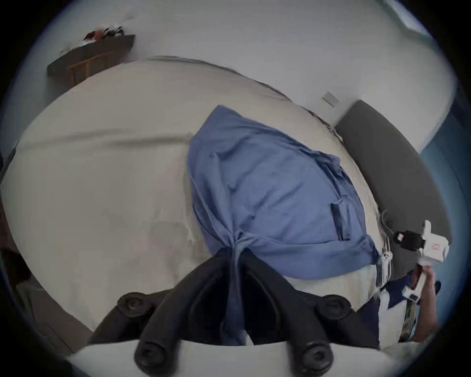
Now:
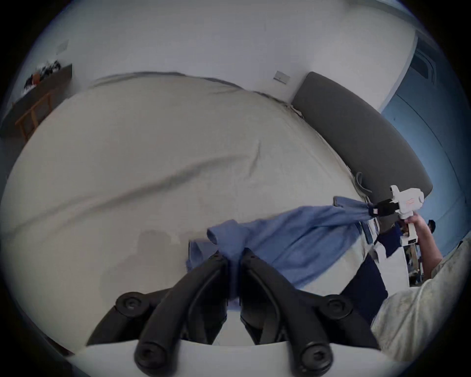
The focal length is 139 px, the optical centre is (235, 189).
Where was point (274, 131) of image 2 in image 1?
[313, 144]
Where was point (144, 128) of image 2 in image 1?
[191, 100]
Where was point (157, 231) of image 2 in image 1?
[171, 181]
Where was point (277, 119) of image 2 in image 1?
[318, 135]
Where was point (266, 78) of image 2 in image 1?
[315, 96]
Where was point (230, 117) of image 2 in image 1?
[274, 118]
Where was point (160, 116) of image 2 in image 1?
[209, 96]
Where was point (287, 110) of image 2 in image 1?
[330, 133]
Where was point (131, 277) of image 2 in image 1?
[123, 213]
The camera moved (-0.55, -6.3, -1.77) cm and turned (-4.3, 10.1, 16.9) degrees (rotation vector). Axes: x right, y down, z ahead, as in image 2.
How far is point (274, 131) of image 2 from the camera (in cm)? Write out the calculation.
Same point in image 1: (313, 144)
Lens distortion: too large to triangulate
Estimated depth ≈ 63.7 cm
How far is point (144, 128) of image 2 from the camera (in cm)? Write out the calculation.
Same point in image 1: (191, 100)
Lens distortion: too large to triangulate
Estimated depth ≈ 33.1 cm
